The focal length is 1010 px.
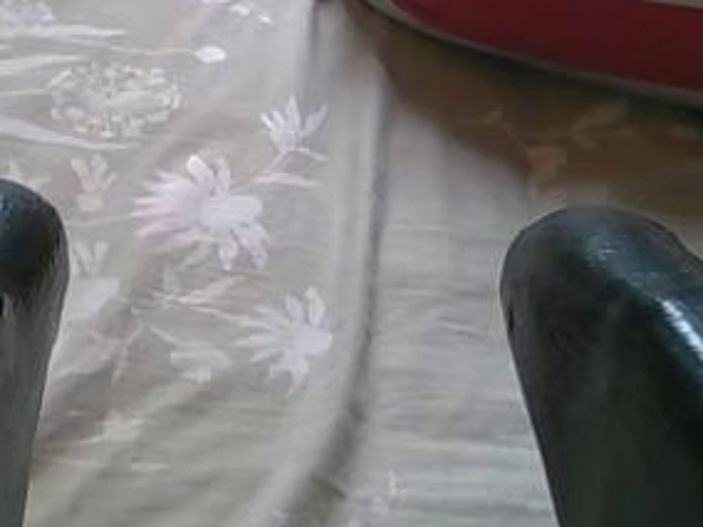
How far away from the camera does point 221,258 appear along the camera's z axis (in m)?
0.566

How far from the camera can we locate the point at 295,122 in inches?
26.41

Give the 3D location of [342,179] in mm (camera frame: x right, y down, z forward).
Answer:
(-7, -54, 641)

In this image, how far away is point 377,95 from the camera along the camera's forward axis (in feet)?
2.346

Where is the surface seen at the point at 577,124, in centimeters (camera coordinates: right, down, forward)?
(16.1, -10.1, 74.8)

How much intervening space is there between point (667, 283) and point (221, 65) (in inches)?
25.23

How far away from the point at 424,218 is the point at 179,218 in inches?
6.10

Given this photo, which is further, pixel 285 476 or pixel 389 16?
pixel 389 16

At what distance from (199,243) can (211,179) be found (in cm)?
5.7

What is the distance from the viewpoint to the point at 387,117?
700 mm

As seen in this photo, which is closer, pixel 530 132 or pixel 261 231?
pixel 261 231

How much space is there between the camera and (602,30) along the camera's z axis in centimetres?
70.9

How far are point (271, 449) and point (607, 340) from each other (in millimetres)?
414

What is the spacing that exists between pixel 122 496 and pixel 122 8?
0.405 meters

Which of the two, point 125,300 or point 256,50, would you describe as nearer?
point 125,300

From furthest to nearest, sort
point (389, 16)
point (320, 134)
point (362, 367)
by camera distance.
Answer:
point (389, 16)
point (320, 134)
point (362, 367)

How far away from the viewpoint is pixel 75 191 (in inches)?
22.64

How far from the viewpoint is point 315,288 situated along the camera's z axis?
0.568 metres

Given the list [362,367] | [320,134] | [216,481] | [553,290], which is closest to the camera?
[553,290]

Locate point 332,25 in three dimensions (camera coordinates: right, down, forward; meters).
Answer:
(-0.016, -0.183, 0.765)

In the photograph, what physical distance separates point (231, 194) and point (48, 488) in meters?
0.227

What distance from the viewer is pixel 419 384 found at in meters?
0.540

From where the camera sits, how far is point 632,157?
736 millimetres
